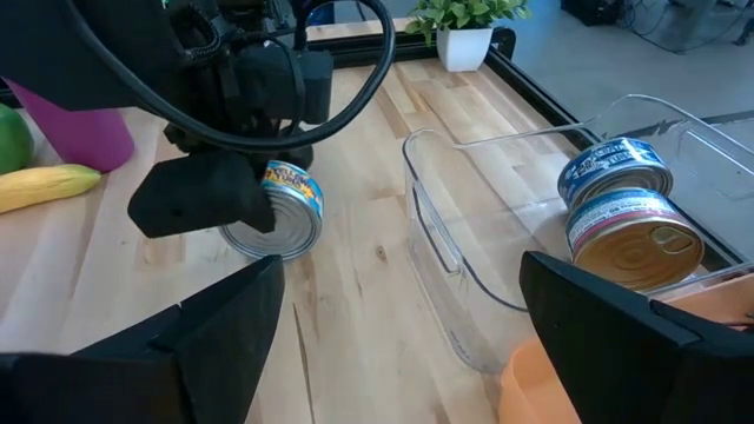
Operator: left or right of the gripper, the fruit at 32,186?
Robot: Hmm, left.
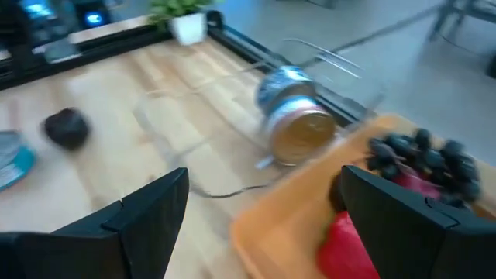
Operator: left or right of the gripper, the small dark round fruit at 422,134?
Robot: Hmm, right.
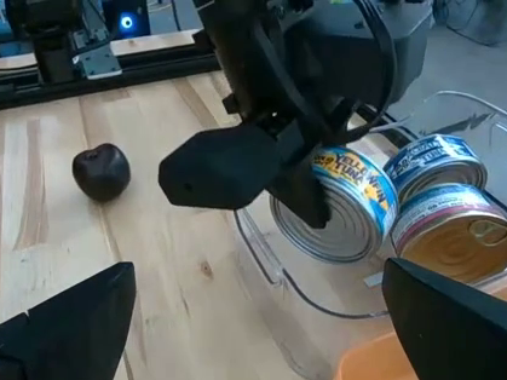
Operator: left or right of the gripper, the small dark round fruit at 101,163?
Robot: Hmm, left.
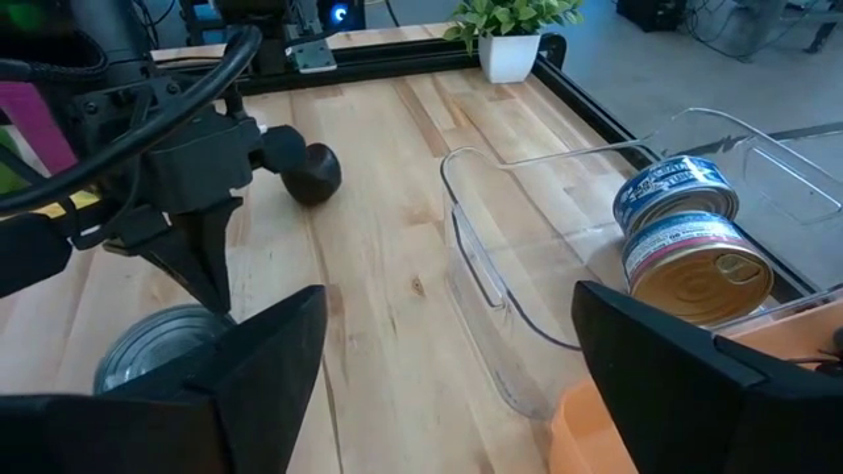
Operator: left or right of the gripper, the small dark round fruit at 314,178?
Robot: Hmm, left.
